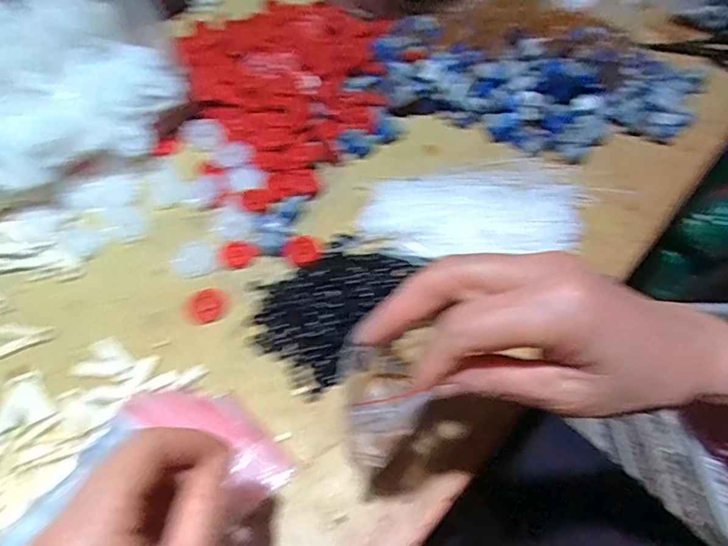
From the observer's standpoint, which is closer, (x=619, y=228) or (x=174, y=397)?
(x=174, y=397)

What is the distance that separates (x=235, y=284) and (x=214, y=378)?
0.286 ft

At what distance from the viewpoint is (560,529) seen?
1.560 ft

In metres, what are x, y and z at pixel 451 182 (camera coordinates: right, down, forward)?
(0.089, -0.092, 0.495)

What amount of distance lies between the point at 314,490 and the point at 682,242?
0.772 metres

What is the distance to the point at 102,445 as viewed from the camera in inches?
13.19

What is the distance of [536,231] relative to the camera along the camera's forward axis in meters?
0.453

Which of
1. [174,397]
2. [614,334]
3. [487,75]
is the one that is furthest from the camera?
[487,75]

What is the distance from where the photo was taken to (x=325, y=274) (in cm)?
41.9

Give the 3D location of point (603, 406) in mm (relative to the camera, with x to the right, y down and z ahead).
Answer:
(99, 55, 201)

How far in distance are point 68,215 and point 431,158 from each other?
14.64 inches

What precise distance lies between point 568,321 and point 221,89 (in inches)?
19.74

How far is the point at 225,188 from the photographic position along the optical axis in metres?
0.482

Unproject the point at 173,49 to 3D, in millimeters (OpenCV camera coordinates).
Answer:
(-203, -239, 517)

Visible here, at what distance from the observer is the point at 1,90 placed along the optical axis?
447 millimetres

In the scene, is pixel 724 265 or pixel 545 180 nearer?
pixel 545 180

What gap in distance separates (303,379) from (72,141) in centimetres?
32.7

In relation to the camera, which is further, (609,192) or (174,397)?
(609,192)

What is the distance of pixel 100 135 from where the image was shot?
18.74 inches

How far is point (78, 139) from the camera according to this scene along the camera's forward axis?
46.8 centimetres

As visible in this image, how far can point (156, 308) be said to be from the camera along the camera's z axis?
1.347 feet

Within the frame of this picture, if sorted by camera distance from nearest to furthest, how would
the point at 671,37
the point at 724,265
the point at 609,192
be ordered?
the point at 609,192, the point at 671,37, the point at 724,265

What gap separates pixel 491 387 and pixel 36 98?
49.1cm
